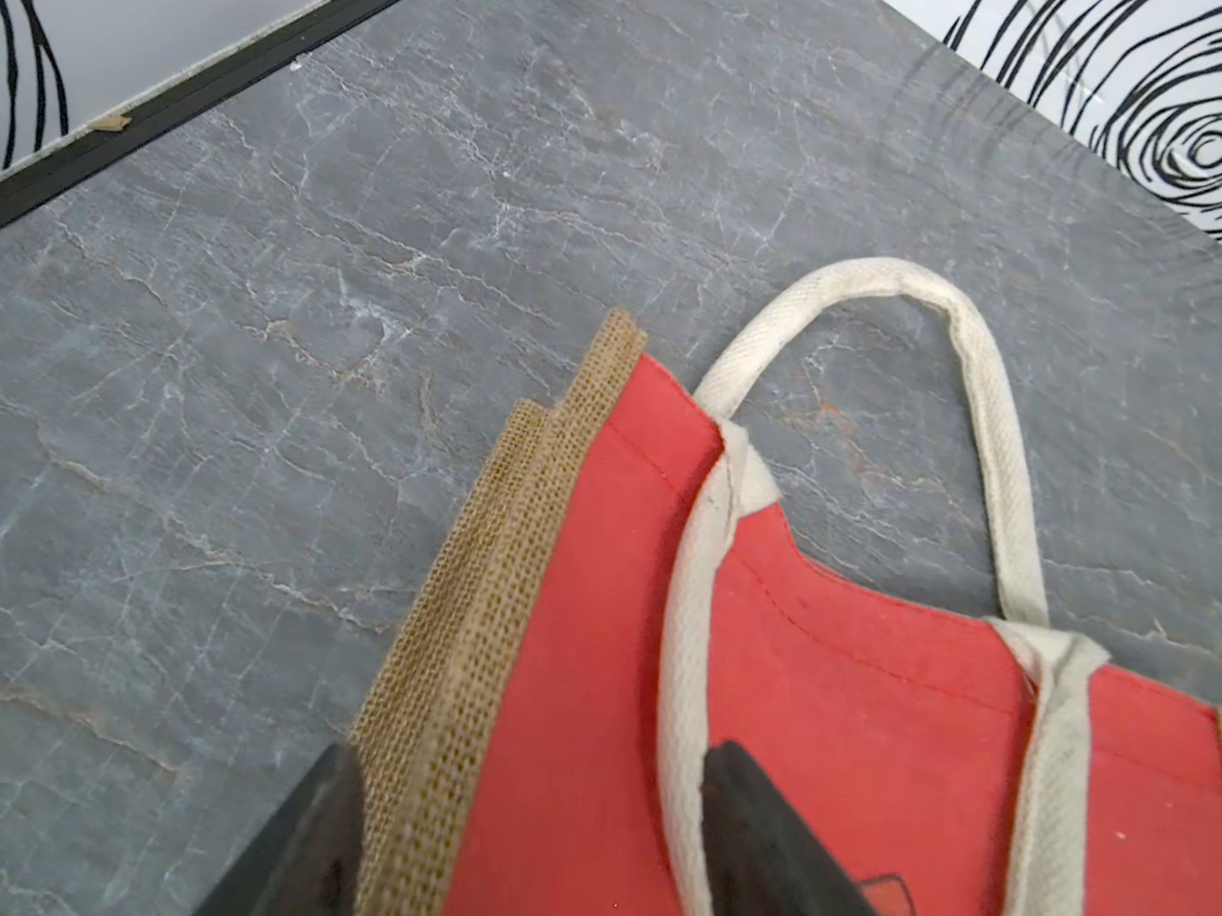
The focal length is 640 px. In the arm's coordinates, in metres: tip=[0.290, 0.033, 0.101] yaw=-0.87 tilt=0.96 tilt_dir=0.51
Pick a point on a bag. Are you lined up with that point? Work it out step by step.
Bag: pixel (1045, 808)
Going straight down, the gripper lands at: (454, 753)
Offset right in the picture ≈ 0.185 m
Offset up in the picture ≈ -0.016 m
Picture right, in the arm's axes = (cos(yaw), sin(yaw)) = (cos(-0.87), sin(-0.87)) = (0.645, -0.764)
Picture up, in the arm's axes = (-sin(yaw), cos(yaw)) = (0.764, 0.645)
Move = offset right × picture right + offset up × picture up = 0.185 × (0.645, -0.764) + (-0.016) × (0.764, 0.645) = (0.107, -0.152) m
Target = tip + move = (0.290, 0.033) + (0.107, -0.152) = (0.397, -0.119) m
Distance to move = √(0.107² + (-0.152)²) = 0.186 m
Lined up (within 0.02 m)? 0.186 ≥ 0.02, so no
